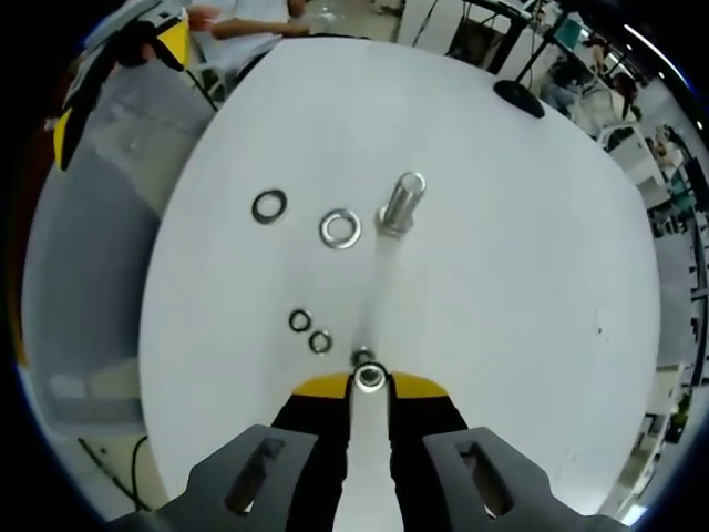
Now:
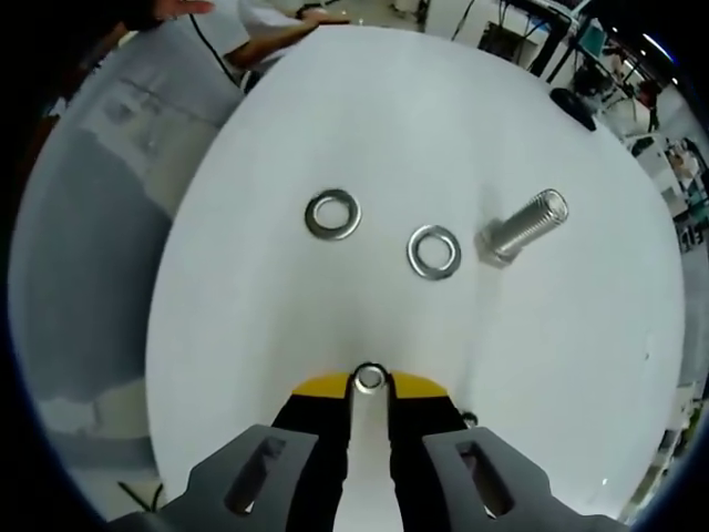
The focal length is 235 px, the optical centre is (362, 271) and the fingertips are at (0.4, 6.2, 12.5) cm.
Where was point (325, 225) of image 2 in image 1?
[265, 214]
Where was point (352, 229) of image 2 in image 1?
[283, 216]
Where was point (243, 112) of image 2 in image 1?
[214, 128]
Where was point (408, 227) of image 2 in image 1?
[321, 210]
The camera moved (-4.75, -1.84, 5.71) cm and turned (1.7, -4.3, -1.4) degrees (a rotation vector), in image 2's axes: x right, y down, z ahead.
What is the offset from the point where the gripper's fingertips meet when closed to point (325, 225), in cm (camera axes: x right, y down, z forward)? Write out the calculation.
Same point in image 1: (265, 214)
Lens distortion: too large to triangulate
Estimated depth: about 14.5 cm
Right of the camera = (x - centre x) * depth / focal length = (325 - 362) * 14.5 / 235 = -2.3 cm
Down from the camera = (y - centre y) * depth / focal length = (225 - 271) * 14.5 / 235 = -2.8 cm
From the fingertips = (right, down, depth) - fingertips = (-2.3, -2.8, 14.5) - (0.4, 6.2, 12.5) = (-2.7, -9.0, 2.0) cm
If I closed now, would that point be between the fingertips? no
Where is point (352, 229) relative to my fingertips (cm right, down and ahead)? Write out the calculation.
Same point in image 1: (283, 216)
Lens distortion: too large to triangulate
Estimated depth: about 14.4 cm
Right of the camera = (x - centre x) * depth / focal length = (352 - 362) * 14.4 / 235 = -0.6 cm
Down from the camera = (y - centre y) * depth / focal length = (229 - 271) * 14.4 / 235 = -2.6 cm
From the fingertips = (right, down, depth) - fingertips = (-0.6, -2.6, 14.4) - (0.4, 6.2, 12.5) = (-1.0, -8.8, 1.9) cm
If I closed now, would that point be between the fingertips? no
